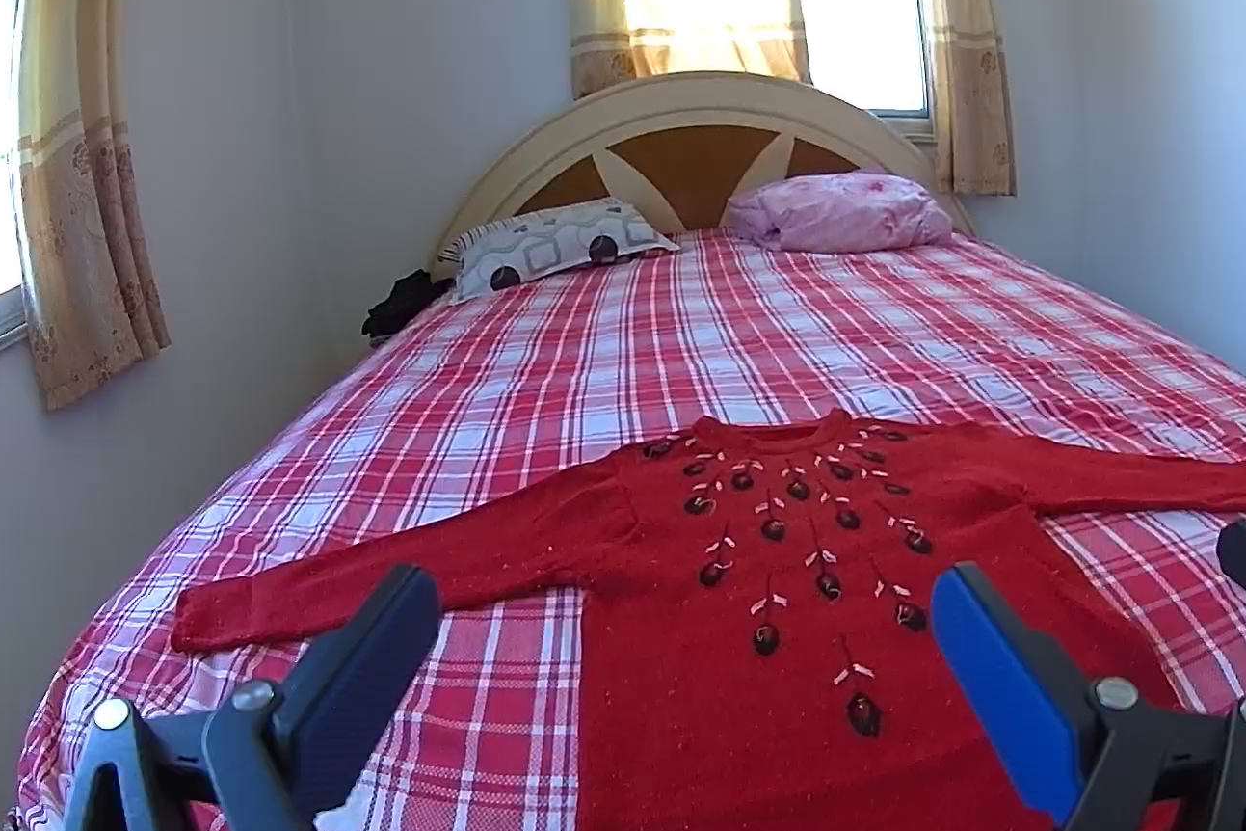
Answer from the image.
dist the arched headboard near (700, 129) to the small red knit sweater near (777, 669) (cm): 181
depth of the small red knit sweater (cm): 34
range to the patterned pillow near (555, 245) (cm): 150
estimated depth of the bed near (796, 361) (cm): 83
the arched headboard or the pink pillow near (844, 211) farther away: arched headboard
